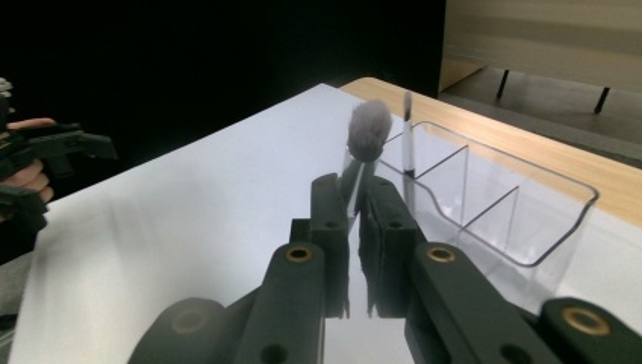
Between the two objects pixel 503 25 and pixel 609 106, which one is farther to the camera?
pixel 609 106

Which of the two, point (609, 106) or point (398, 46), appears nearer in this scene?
point (398, 46)

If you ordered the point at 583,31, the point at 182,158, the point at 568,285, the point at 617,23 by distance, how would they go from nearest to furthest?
the point at 568,285, the point at 182,158, the point at 617,23, the point at 583,31

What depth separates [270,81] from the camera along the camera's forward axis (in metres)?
0.923

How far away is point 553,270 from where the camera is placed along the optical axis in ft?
0.631

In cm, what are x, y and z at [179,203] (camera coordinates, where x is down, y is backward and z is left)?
(3.0, -42.4, 18.2)

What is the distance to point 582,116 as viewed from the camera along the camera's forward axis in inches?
56.62

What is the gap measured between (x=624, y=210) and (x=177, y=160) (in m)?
0.552

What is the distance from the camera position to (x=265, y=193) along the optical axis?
0.402m

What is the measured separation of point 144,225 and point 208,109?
52.1 cm

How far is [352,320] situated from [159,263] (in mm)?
217

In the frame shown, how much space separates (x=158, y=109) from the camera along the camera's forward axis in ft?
2.594

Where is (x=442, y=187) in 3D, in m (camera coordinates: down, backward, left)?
(0.005, -0.251, -0.094)

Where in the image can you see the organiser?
(491, 197)

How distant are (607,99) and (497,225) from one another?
177.7 cm

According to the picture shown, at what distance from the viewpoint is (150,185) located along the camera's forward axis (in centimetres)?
47.3

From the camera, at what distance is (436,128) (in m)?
0.256

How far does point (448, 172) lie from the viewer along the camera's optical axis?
0.242m
